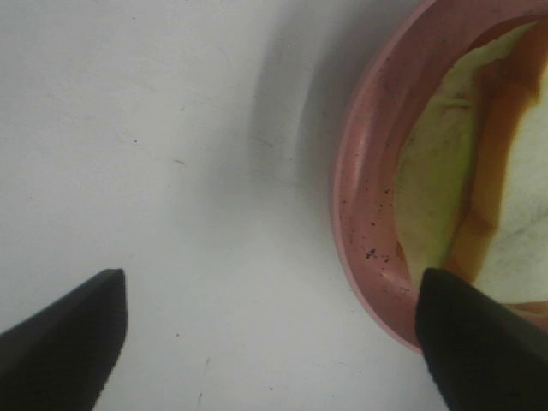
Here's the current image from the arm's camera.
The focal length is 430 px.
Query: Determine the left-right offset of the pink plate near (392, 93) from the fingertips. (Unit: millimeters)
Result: 60 millimeters right
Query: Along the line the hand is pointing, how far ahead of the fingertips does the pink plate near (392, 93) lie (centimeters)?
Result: 11.0 centimeters
